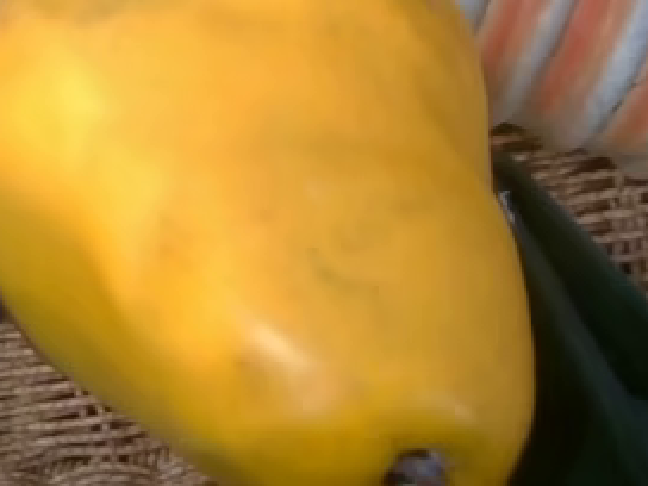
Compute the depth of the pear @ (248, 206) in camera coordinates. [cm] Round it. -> 7 centimeters
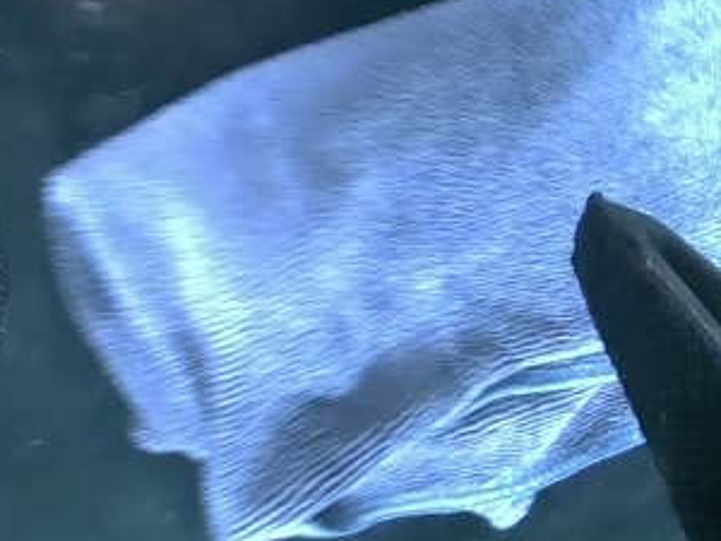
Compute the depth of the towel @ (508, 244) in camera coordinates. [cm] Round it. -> 16 centimeters
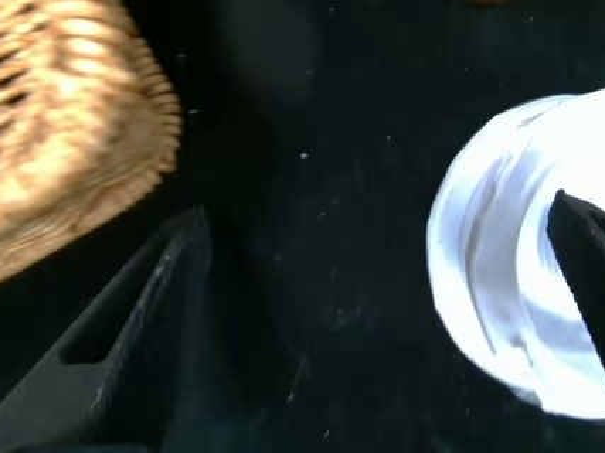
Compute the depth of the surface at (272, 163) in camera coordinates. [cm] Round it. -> 14 centimeters
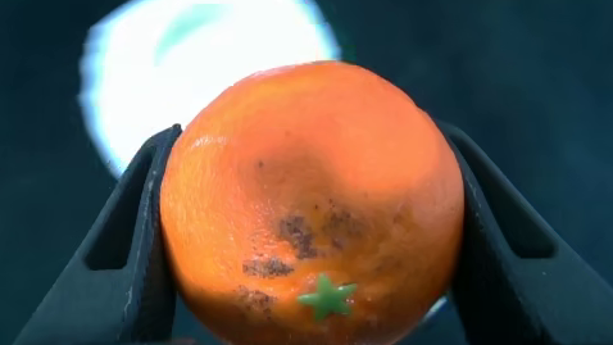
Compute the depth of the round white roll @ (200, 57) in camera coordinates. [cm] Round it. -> 18 centimeters
